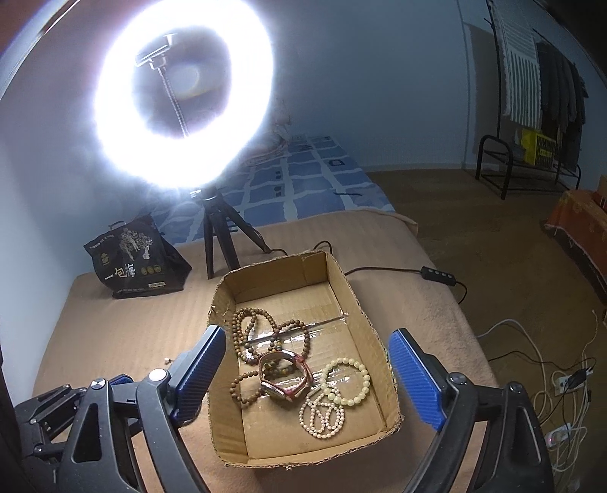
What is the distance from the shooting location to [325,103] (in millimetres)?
1262

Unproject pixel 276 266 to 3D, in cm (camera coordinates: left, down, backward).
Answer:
(4.3, 0.5, -34.5)

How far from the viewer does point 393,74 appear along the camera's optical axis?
3.613ft

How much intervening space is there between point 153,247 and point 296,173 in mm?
606

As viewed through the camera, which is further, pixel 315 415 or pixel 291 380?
pixel 291 380

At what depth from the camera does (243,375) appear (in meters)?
0.25

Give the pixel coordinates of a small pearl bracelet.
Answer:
(323,416)

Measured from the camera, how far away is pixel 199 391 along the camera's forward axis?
7.8cm

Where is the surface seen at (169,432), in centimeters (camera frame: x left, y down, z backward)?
(3.9, 4.9, -4.5)

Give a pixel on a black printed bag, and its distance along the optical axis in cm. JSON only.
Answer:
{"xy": [134, 258], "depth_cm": 38.5}

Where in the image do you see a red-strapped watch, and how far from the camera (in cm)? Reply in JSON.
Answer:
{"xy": [283, 375], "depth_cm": 26.2}

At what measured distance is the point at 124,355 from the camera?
304 millimetres

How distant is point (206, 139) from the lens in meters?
0.24

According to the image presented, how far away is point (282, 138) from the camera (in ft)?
3.09

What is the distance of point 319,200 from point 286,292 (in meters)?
0.34

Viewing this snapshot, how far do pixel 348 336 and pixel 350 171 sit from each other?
2.133 ft

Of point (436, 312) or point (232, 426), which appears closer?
point (232, 426)

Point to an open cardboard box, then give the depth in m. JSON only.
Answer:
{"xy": [352, 299], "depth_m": 0.273}

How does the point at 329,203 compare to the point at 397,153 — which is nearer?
the point at 329,203

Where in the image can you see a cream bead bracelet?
(346, 380)

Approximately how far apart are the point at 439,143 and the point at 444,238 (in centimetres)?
104.1

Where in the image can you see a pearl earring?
[167,358]

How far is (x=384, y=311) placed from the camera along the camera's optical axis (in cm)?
31.9
